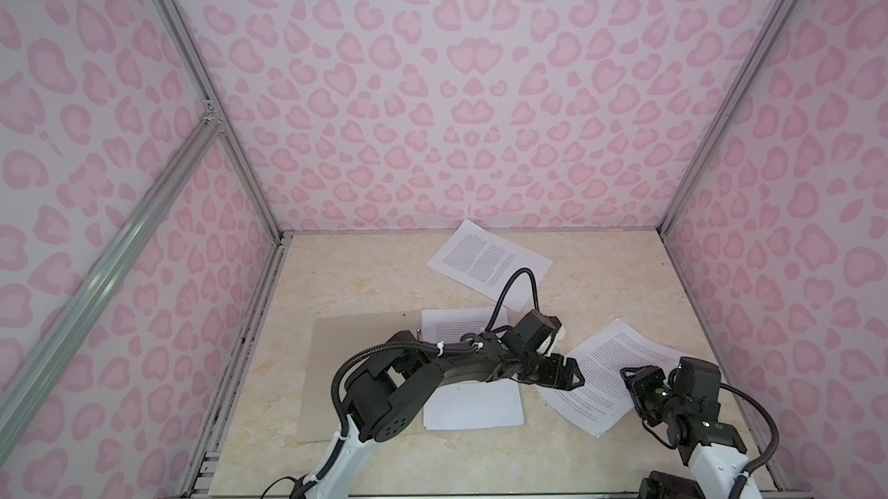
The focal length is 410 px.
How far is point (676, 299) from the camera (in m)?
1.069
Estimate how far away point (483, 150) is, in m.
1.063
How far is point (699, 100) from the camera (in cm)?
95.5
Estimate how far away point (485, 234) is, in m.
1.234
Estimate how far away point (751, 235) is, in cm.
93.0
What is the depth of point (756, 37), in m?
0.848
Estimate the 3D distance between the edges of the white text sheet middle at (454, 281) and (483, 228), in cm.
21.0
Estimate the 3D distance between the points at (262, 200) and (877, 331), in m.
1.361
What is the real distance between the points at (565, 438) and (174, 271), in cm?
88.2
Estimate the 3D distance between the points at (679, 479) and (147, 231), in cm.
100.5
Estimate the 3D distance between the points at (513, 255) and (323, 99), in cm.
63.4
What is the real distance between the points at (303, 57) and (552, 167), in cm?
66.2
